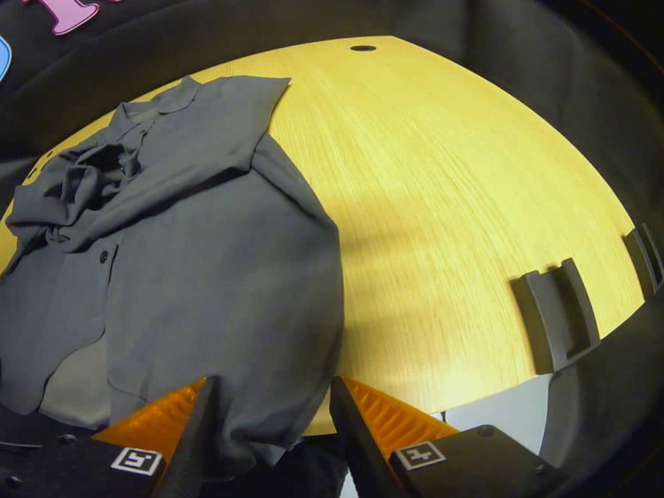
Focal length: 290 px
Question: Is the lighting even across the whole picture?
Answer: No, the middle is brightly lit while the surroundings near the edges are quite dark.

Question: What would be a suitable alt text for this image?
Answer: A wide-angle view of a dark grey collared garment lying on a light wooden table, with two orange gripper fingers at the bottom.

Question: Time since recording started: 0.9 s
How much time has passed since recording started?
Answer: 0.9 s have passed since recording started.

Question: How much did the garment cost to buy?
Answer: The photo can't show what the garment cost, so I can't tell.

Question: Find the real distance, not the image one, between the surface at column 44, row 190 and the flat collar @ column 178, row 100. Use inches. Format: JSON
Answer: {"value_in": 12.4}

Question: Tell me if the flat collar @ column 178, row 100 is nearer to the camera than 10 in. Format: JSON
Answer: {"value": false}

